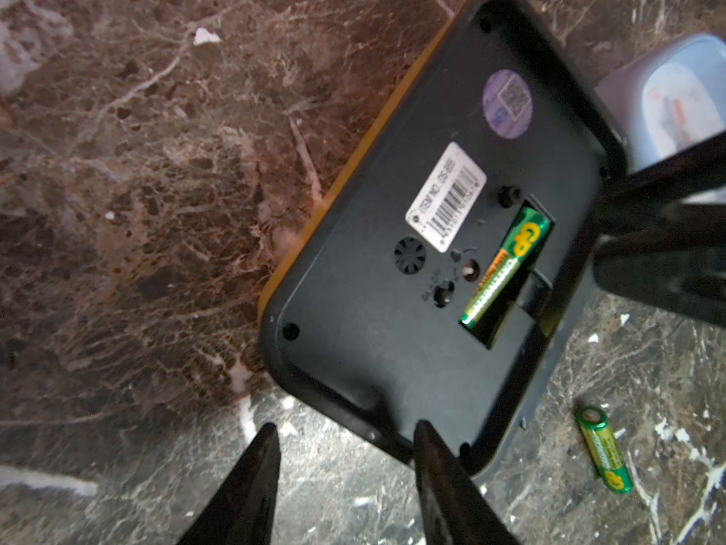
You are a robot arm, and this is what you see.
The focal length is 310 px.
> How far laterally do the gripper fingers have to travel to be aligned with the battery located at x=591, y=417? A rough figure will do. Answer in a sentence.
The lateral move that lines the hand up with the battery located at x=591, y=417 is 14 cm right.
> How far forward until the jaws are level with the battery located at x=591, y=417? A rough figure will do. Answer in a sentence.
Ignoring sideways offset, the battery located at x=591, y=417 is ahead of the fingertips along the gripper's axis by 5 cm.
